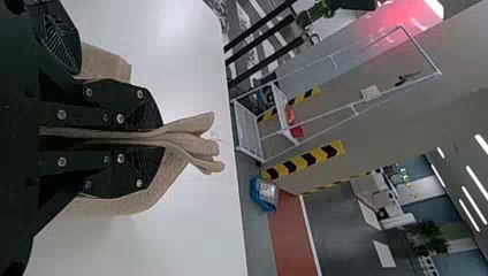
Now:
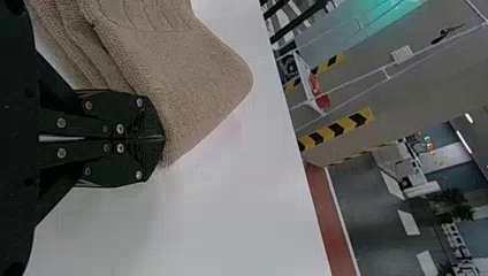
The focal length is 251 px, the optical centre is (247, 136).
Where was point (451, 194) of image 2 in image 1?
[427, 227]
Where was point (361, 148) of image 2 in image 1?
[334, 179]
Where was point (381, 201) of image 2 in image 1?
[357, 232]
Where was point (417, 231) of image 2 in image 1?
[393, 263]
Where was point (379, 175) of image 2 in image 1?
[356, 204]
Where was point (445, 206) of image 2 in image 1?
[421, 238]
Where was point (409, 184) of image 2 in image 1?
[386, 215]
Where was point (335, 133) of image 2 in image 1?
[308, 163]
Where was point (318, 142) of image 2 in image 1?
[291, 170]
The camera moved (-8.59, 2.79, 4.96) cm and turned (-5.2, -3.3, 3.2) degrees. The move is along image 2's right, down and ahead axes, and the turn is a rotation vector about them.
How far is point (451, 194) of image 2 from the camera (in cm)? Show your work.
Same point in image 1: (427, 227)
Lens distortion: small
Corrected for the turn = (427, 227) rotated by (5.2, 3.3, -3.2) degrees = (449, 195)
Shift in x = 449 - 451 = -2 px, too small to triangulate
Estimated depth ≈ 1085.3 cm
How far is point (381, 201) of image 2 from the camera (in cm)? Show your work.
Same point in image 1: (357, 232)
Lens distortion: small
Corrected for the turn = (357, 232) rotated by (5.2, 3.3, -3.2) degrees = (376, 202)
Shift in x = 376 - 381 = -5 px, too small to triangulate
Estimated depth ≈ 471.9 cm
